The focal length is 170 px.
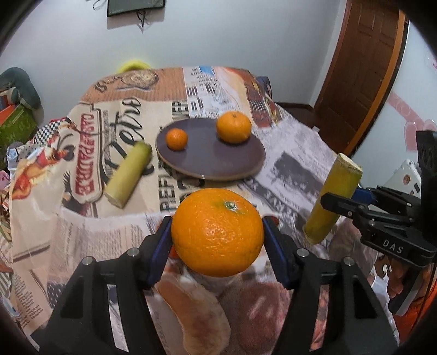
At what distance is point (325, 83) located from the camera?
155.6 centimetres

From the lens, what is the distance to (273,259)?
0.081m

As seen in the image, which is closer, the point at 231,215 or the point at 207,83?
the point at 231,215

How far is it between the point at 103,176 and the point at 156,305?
0.676ft

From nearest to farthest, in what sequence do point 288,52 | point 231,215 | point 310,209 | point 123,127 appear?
point 231,215 → point 310,209 → point 123,127 → point 288,52

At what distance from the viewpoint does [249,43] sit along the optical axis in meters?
1.096

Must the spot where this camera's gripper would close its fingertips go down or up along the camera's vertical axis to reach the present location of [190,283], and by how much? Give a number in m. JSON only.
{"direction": "down", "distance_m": 0.072}

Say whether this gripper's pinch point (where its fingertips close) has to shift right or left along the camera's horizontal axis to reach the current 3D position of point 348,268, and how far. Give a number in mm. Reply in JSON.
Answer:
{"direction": "right", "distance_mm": 62}

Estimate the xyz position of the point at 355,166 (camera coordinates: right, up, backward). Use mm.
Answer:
(138, 10, -129)

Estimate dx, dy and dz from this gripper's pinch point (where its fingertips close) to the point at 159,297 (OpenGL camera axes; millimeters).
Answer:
(-62, -91, -2)

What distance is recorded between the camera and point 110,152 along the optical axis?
0.839 feet

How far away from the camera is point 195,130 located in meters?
0.328

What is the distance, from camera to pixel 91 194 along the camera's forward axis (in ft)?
0.672

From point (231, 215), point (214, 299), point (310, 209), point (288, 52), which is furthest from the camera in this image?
point (288, 52)

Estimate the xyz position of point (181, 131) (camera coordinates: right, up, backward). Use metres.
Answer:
(-0.063, 0.076, -0.273)

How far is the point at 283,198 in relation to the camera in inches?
9.94

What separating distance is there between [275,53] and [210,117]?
1.456m

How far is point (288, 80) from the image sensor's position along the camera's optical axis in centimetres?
154.6

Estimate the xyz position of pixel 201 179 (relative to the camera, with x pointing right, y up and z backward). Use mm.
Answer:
(-27, -5, -252)

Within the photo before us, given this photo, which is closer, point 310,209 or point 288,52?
point 310,209

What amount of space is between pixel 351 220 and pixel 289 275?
276 mm

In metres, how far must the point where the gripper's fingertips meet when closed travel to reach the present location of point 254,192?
0.131

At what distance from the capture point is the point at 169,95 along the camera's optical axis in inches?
17.09

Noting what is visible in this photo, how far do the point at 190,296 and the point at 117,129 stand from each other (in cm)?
33.0

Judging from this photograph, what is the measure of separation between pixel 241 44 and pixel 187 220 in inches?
60.12

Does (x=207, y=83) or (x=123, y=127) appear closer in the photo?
(x=123, y=127)

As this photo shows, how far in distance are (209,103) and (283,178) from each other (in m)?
0.273
